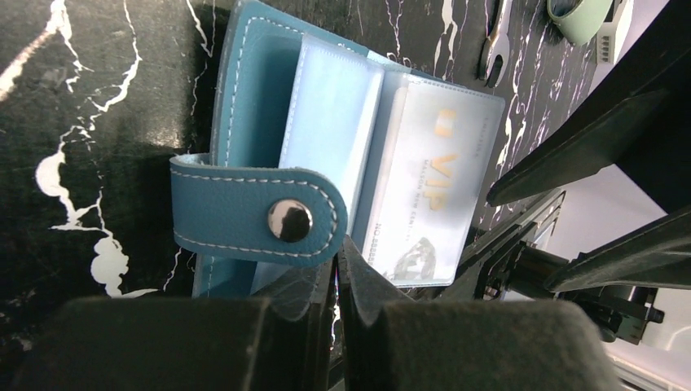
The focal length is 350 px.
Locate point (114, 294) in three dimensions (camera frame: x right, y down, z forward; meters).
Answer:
(-0.061, 0.026, 0.094)

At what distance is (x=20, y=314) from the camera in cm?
7.9

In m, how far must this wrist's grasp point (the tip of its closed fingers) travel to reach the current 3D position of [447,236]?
0.057

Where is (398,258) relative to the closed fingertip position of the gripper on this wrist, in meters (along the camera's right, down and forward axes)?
(0.029, 0.009, 0.011)

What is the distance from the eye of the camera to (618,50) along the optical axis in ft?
1.722

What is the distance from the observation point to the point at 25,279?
0.256 ft

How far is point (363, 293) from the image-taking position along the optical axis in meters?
0.084

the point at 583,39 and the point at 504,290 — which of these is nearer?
the point at 583,39

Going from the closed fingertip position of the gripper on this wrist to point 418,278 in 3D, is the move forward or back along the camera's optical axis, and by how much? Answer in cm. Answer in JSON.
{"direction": "forward", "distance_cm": 1.9}

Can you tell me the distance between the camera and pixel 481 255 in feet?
1.198

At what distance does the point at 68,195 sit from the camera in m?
0.079

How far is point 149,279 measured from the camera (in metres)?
0.100

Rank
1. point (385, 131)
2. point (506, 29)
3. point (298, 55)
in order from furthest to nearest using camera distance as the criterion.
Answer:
1. point (506, 29)
2. point (385, 131)
3. point (298, 55)

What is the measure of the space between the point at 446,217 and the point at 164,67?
127 millimetres

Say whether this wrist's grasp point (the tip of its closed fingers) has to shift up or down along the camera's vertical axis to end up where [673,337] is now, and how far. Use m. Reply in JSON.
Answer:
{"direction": "down", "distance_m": 0.112}

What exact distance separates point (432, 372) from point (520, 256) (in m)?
0.474

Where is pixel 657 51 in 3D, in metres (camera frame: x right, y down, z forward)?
(0.123, -0.057, 0.135)

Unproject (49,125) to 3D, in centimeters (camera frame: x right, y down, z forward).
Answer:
(-6.1, -1.5, 7.3)

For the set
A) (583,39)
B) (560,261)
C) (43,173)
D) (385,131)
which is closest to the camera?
(43,173)

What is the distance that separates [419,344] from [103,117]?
8.5 centimetres

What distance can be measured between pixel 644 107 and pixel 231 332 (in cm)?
18.3

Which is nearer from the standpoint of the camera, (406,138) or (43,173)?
(43,173)

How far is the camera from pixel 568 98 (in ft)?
1.514

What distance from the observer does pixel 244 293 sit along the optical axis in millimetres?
118

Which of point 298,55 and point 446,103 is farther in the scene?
point 446,103

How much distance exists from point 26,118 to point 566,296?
1.542 ft
